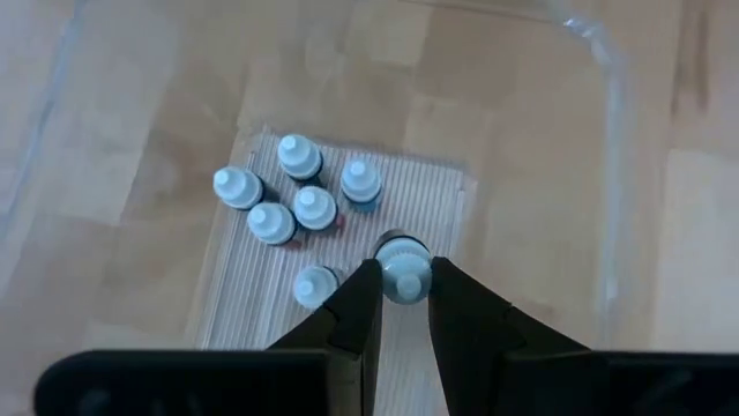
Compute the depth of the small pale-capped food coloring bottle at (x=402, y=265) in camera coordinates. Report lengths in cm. Estimated at 10.5 cm.
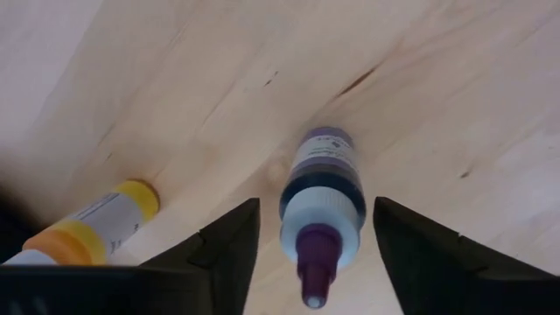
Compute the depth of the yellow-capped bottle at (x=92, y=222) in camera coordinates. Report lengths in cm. Estimated at 16.3 cm.
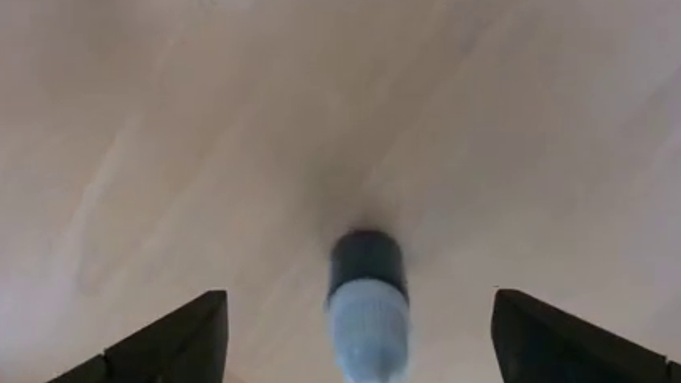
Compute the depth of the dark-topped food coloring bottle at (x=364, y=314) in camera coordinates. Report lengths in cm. Estimated at 10.3 cm.
